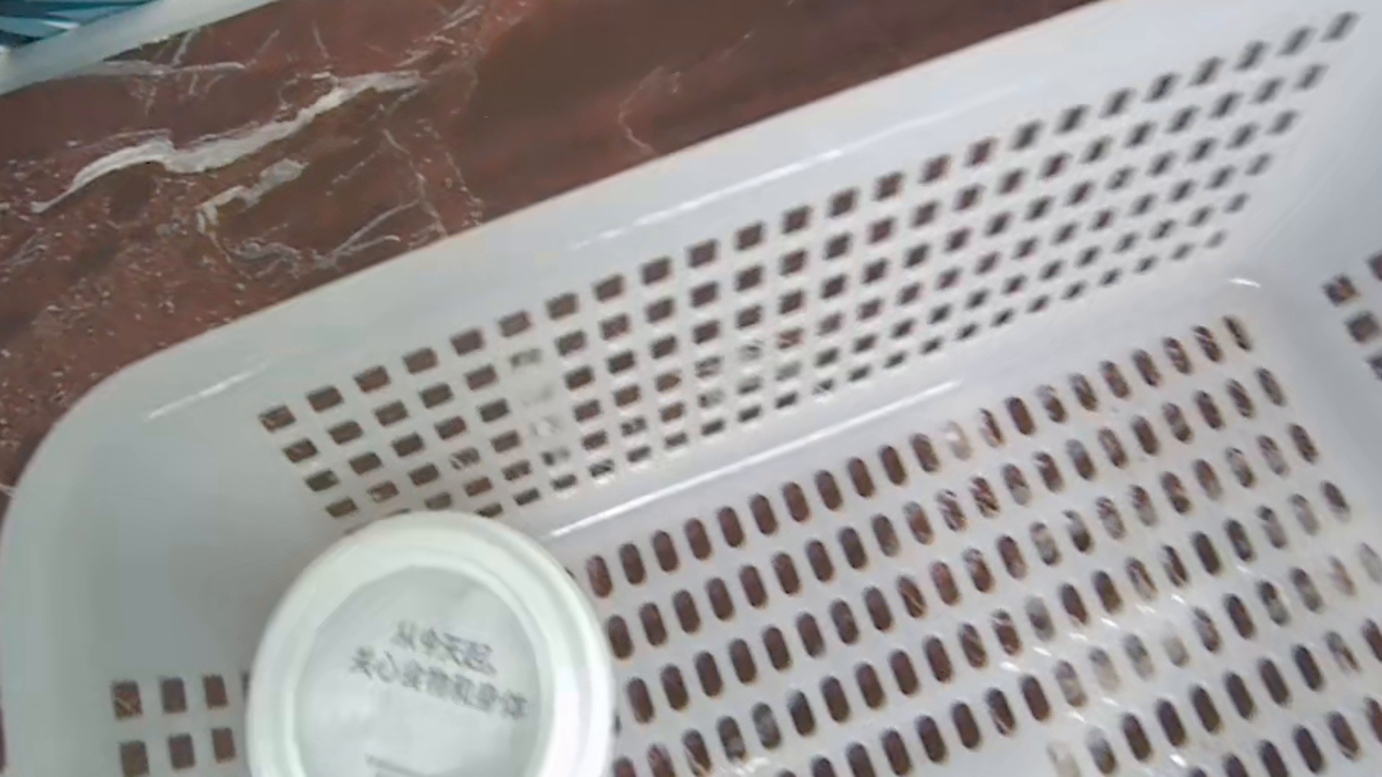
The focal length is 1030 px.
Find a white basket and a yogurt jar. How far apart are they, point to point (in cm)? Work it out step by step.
White basket: pixel (1268, 467), depth ≈ 27.6 cm
Yogurt jar: pixel (431, 664), depth ≈ 20.5 cm
Difference across the image ≈ 21.8 cm
Depth difference = 27.6 - 20.5 = 7.1 cm
Distance = sqrt(difference across the image^2 + depth difference^2) = sqrt(21.8^2 + 7.1^2) = 22.9 cm
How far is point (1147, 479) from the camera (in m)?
0.277
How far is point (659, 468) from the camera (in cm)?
27.6
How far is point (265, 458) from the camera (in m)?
0.210
